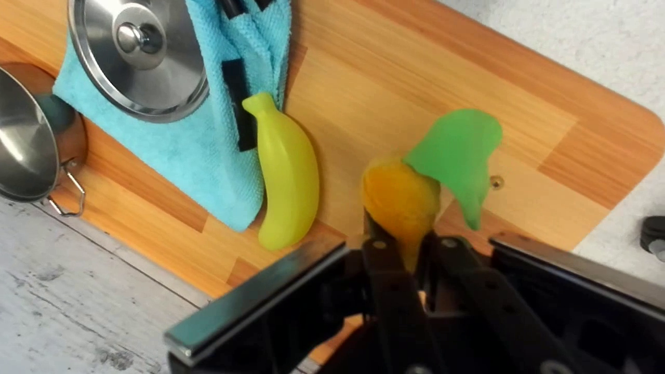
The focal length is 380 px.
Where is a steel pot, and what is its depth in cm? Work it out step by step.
Position in the image: (30, 135)
Opposite edges: (43, 71), (43, 198)
Size in pixels = 198 - 71 = 127 px
True size ≈ 8.3 cm
Depth = focal length · true size / size in pixels = 380 · 8.3 / 127 = 24.8 cm
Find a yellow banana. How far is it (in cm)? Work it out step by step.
Position in the image: (288, 176)
Opposite edges: (276, 110), (293, 244)
Size in pixels = √((293 - 276)² + (244 - 110)²) = 135 px
True size ≈ 8.0 cm
Depth = focal length · true size / size in pixels = 380 · 8.0 / 135 = 22.5 cm
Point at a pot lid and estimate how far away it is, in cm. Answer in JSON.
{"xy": [137, 57], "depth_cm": 22.3}
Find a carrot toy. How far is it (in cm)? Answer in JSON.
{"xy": [399, 195], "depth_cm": 13.9}
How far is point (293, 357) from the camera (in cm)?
10.6
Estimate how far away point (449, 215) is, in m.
0.208
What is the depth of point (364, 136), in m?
0.210
